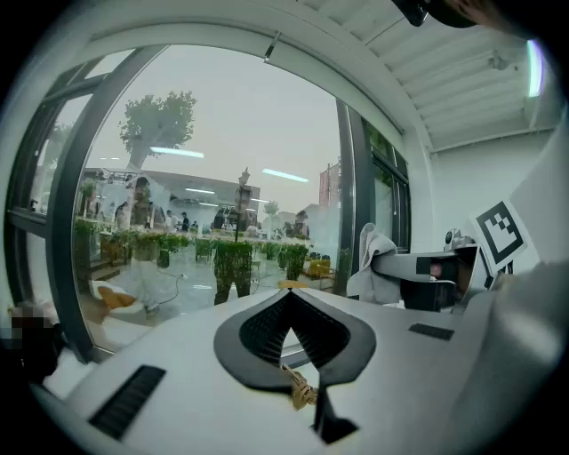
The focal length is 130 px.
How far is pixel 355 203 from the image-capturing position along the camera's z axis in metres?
0.849

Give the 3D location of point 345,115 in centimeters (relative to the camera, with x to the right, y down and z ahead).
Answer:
(52.7, -96.9, 92.8)

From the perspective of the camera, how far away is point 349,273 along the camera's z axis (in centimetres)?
81.4

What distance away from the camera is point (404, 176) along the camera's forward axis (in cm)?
111.5

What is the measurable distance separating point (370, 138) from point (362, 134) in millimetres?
80

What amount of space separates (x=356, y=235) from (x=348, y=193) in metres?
0.311

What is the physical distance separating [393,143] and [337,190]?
0.836 m

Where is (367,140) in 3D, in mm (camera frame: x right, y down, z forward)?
(615, -630, 817)

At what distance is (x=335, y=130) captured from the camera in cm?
100.6

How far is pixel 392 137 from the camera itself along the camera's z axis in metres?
0.988

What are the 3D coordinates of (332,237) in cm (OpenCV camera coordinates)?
(34.3, 9.8, 95.6)

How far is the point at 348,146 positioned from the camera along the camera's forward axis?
0.908 meters

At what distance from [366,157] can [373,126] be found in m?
0.345

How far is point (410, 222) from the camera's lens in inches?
45.28

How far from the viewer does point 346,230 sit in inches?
35.06

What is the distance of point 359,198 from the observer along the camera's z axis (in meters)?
0.826
